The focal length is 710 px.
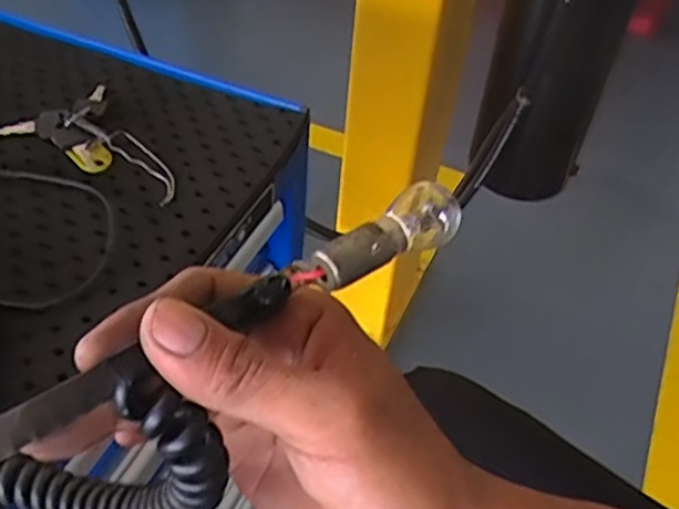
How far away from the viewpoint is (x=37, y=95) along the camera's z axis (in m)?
0.513

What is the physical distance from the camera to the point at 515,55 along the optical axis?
107.6 centimetres

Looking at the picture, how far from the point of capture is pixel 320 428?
21.7cm

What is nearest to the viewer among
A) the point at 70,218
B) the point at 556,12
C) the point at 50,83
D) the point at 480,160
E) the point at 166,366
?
the point at 166,366

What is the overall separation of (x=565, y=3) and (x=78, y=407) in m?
0.845

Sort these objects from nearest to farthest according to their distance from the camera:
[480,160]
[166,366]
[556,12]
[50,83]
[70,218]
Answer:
[166,366], [70,218], [50,83], [556,12], [480,160]

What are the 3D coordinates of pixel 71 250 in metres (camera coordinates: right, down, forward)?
(-0.155, -0.002, 0.408)

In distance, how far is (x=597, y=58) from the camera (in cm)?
107.1

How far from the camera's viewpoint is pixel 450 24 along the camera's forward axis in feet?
4.205

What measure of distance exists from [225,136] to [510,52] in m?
0.707

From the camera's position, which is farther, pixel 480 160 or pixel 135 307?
pixel 480 160

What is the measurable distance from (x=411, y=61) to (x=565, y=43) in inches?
8.87

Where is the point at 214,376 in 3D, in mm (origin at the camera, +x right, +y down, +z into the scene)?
(-38, 37, 212)

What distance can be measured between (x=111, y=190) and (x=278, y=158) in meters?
0.110

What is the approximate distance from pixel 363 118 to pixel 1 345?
0.942 m

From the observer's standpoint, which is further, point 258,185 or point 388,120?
point 388,120

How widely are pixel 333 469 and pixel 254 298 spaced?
0.063 meters

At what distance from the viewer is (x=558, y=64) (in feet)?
3.465

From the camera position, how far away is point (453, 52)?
130.3cm

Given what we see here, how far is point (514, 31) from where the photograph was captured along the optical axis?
3.490ft

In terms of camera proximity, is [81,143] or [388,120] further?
[388,120]

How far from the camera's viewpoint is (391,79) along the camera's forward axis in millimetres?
1139

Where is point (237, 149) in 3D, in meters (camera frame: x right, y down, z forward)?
(-0.070, -0.071, 0.484)
